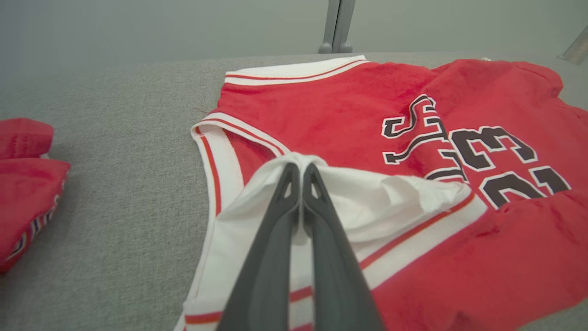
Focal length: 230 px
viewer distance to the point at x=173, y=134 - 0.18m.
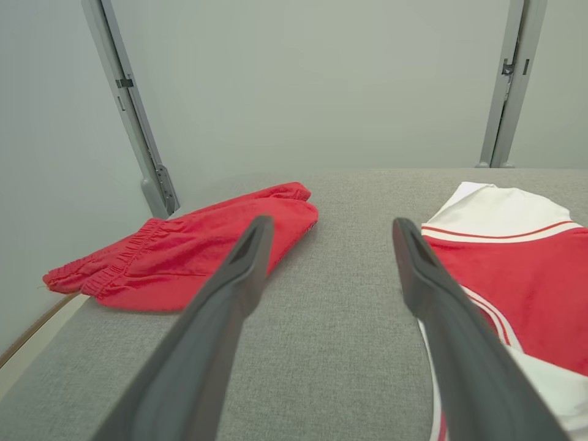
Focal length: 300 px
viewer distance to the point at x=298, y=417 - 0.19m.
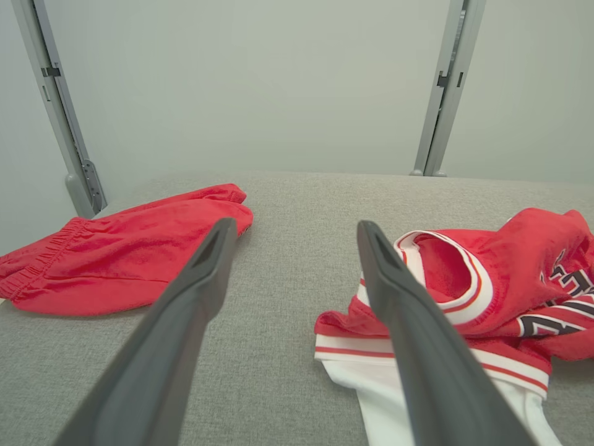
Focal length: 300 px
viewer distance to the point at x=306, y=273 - 0.29m.
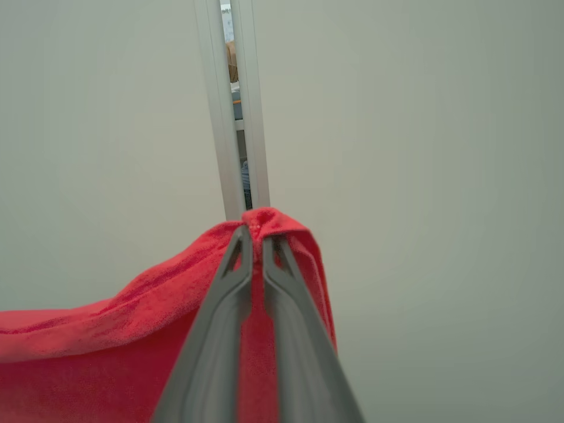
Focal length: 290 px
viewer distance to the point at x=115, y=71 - 0.48m.
